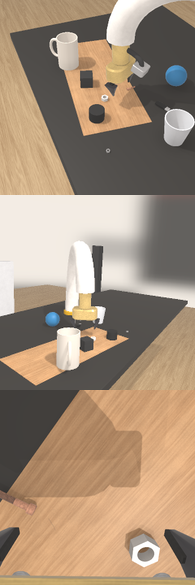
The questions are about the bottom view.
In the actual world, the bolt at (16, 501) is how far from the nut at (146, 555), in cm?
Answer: 10.3
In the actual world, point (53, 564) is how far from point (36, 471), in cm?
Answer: 7.6
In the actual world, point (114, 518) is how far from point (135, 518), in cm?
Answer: 1.6
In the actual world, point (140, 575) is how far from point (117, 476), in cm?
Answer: 8.6
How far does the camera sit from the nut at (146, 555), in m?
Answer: 0.137
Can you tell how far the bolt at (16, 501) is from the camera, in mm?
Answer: 119
